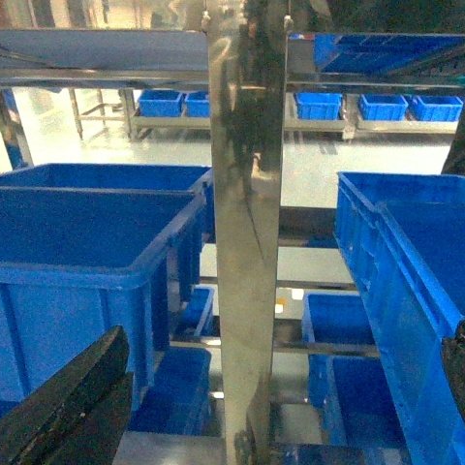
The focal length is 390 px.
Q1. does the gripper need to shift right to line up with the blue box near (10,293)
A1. No.

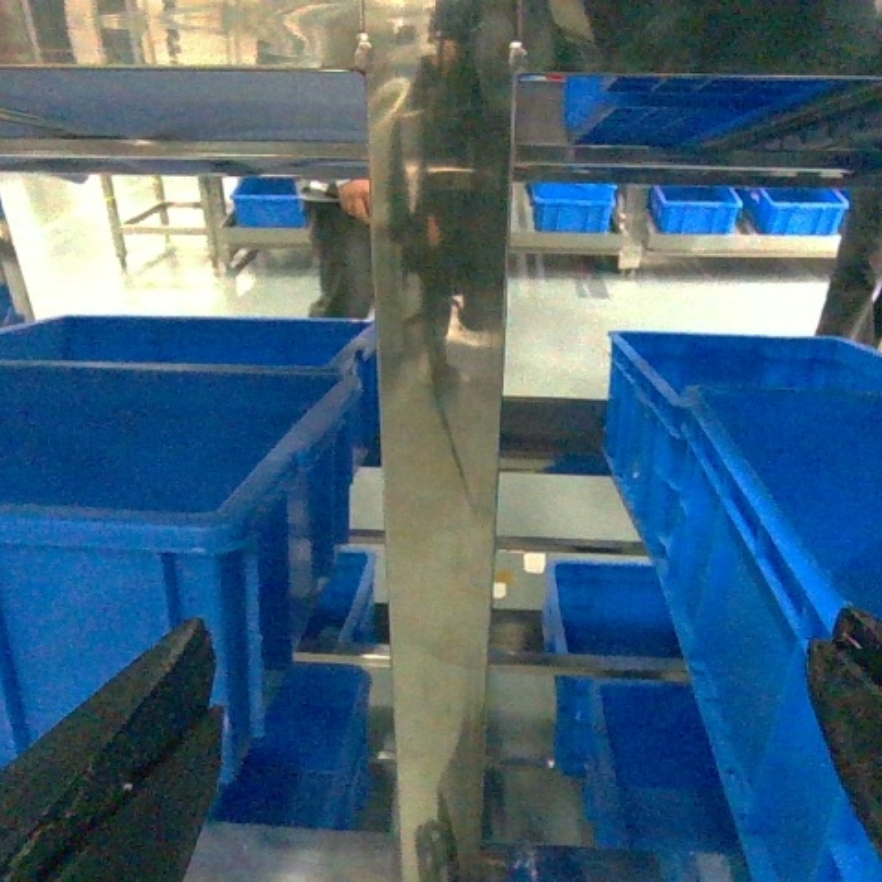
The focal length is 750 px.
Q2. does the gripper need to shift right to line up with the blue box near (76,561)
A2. No.

